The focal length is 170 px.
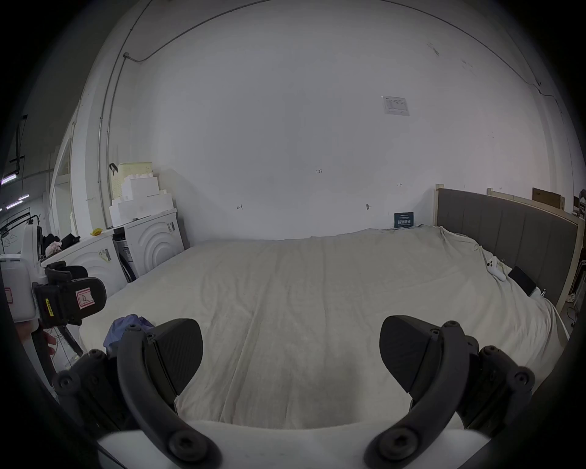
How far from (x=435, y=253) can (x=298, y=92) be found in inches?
54.47

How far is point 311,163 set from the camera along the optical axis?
3.858 ft

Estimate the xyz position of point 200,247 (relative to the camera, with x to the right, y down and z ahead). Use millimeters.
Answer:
(-709, 99, 1212)

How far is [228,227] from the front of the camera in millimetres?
1393

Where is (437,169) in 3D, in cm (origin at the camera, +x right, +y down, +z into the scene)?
(117.3, -53.2, 102.8)

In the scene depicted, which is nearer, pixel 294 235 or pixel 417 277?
pixel 417 277

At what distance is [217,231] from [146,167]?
3.003 feet

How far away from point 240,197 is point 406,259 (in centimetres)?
120.7

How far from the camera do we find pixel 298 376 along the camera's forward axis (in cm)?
29.9

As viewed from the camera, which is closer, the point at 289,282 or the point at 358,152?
the point at 289,282

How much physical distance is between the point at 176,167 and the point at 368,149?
5.429 feet

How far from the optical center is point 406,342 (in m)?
0.062

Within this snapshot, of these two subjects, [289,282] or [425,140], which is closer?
[289,282]

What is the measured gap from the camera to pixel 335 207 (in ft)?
4.070

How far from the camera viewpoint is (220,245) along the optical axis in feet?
4.042

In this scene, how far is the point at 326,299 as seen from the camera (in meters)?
0.549

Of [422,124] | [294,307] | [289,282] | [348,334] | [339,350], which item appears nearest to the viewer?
[339,350]

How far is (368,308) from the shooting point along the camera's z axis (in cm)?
47.3

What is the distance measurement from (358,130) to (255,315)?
4.268 ft

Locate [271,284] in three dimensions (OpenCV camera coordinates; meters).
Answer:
(-0.088, 0.199, 0.673)

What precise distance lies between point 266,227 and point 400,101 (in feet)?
4.942

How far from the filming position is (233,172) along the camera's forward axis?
1263 millimetres

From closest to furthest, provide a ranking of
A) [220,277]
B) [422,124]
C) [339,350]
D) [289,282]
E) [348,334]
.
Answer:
[339,350]
[348,334]
[289,282]
[220,277]
[422,124]
